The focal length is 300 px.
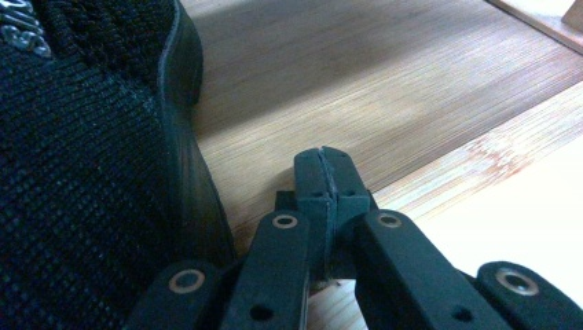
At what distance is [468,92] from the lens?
142 millimetres

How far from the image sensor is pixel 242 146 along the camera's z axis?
0.435 feet

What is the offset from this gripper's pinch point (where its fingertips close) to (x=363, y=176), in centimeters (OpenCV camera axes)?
(2.0, -0.3, 0.8)

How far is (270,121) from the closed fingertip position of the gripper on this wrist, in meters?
0.042

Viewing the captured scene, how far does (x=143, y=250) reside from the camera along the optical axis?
0.265 feet

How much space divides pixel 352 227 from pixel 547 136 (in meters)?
0.109

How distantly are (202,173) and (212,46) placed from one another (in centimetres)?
10.2

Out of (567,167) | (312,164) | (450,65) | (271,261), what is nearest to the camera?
(271,261)

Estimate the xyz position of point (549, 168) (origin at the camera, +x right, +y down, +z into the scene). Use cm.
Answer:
(10.5, 0.1, 12.1)

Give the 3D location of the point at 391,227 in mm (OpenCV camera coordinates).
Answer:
(23, 14, 69)

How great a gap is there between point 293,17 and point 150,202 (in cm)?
14.3

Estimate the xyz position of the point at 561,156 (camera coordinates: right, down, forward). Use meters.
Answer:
(0.113, -0.004, 0.124)

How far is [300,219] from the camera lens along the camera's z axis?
72 millimetres

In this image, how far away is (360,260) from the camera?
0.074 meters

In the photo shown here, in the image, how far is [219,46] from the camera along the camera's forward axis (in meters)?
0.171

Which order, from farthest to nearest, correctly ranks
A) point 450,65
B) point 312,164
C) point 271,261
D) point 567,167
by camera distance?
point 450,65 → point 567,167 → point 312,164 → point 271,261

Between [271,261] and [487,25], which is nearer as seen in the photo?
[271,261]

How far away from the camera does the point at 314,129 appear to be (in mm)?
135

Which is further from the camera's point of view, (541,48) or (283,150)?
(541,48)

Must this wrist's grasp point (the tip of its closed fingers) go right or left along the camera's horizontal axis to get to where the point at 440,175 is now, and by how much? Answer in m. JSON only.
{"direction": "right", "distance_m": 0.050}

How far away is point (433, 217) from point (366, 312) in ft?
0.177

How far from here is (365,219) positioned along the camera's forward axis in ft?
0.239

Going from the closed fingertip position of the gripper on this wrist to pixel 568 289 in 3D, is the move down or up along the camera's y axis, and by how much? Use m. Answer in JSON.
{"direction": "down", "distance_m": 0.031}

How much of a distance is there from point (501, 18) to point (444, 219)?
5.31 inches

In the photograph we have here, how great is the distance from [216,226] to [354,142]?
7.0 cm

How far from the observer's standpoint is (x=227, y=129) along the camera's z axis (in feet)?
0.452

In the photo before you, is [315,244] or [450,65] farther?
[450,65]
